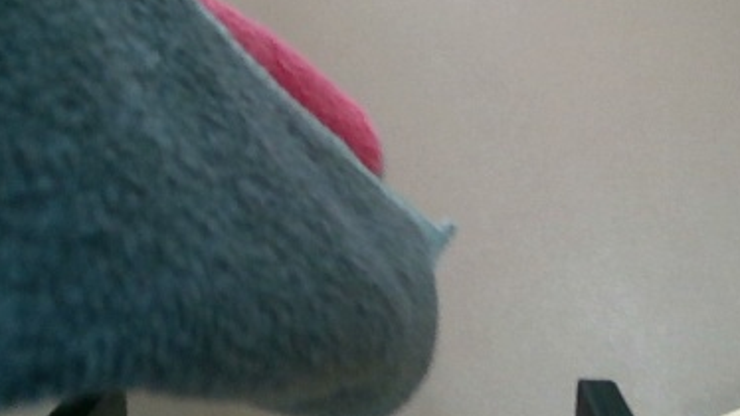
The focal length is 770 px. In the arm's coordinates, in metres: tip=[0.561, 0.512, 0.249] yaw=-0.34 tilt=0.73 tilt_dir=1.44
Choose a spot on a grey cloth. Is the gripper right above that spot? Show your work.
Grey cloth: at (44, 193)
Going straight down, the gripper lands at: (358, 395)
Gap right in the picture ≈ -0.014 m
Gap up in the picture ≈ 0.000 m
Picture right, in the arm's axes = (cos(yaw), sin(yaw)) = (cos(-0.34), sin(-0.34)) = (0.943, -0.333)
Picture up, in the arm's axes = (-sin(yaw), cos(yaw)) = (0.333, 0.943)
Move = gap right * picture right + gap up * picture up = -0.014 * (0.943, -0.333) + 0.000 * (0.333, 0.943) = (-0.013, 0.005) m
Target = tip + move = (0.561, 0.512) + (-0.013, 0.005) = (0.548, 0.517) m
Distance to move = sqrt((-0.013)^2 + 0.005^2) = 0.014 m
Lined up (within 0.02 m)? 0.014 < 0.02, so yes
